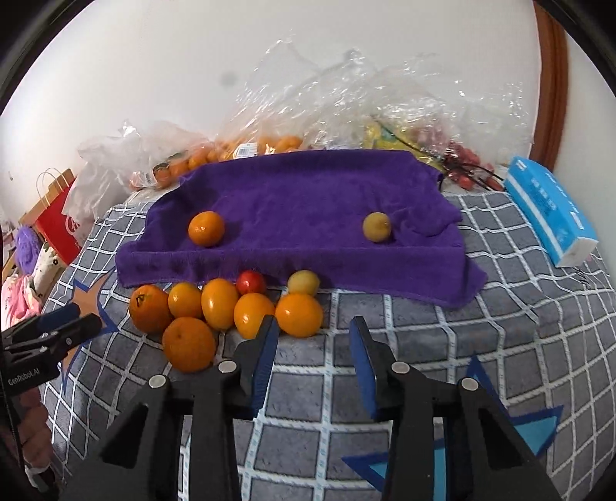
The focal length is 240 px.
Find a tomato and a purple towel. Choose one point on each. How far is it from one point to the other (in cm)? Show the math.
Tomato: pixel (251, 280), depth ≈ 18.3 cm
Purple towel: pixel (293, 211), depth ≈ 27.2 cm
Gap in the image plane ≈ 7.8 cm
Depth gap = 27.2 − 18.3 = 8.9 cm
Total distance = √(gap in the image plane² + depth gap²) = √(7.8² + 8.9²) = 11.8 cm
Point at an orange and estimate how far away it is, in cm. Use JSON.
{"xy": [189, 345], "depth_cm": 14.1}
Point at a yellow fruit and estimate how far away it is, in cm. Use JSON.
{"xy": [219, 295], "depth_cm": 17.1}
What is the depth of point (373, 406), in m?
0.062
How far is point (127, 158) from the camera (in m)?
0.272
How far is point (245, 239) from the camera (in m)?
0.247
